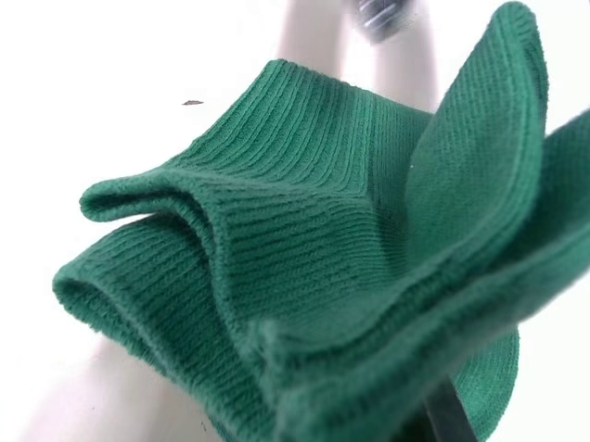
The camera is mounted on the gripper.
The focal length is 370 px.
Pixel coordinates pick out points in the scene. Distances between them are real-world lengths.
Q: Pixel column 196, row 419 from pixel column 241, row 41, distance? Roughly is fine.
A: roughly 156 millimetres
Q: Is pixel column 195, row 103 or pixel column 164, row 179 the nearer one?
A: pixel column 164, row 179
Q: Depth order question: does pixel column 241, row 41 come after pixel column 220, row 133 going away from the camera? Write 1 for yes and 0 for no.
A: 1
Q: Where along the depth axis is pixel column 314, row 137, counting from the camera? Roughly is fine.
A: roughly 111 millimetres
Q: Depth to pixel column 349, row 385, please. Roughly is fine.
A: roughly 61 millimetres
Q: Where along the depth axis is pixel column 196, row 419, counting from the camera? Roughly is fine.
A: roughly 94 millimetres
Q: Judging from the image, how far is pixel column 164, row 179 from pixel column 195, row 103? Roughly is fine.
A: roughly 93 millimetres
